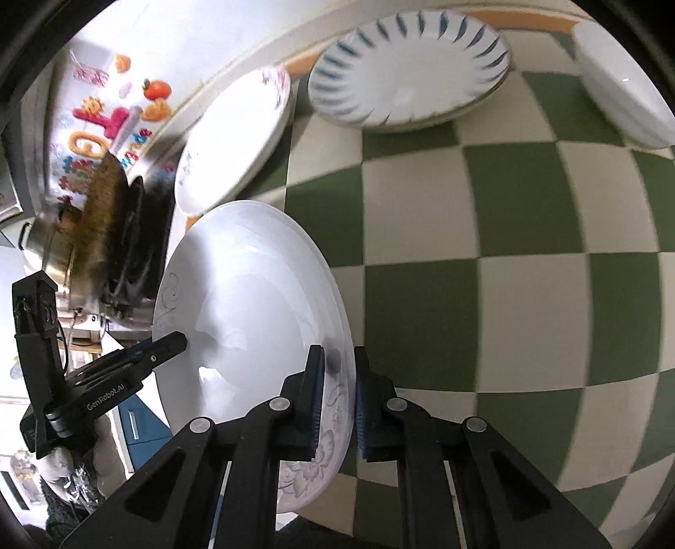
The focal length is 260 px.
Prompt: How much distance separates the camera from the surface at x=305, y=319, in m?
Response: 0.147

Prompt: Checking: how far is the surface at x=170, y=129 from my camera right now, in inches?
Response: 14.8

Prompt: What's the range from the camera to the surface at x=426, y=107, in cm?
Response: 15.2

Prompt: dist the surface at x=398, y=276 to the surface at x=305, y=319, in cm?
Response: 6.2

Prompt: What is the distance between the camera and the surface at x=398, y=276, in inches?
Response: 6.2

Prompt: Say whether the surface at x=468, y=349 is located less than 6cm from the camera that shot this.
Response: No.

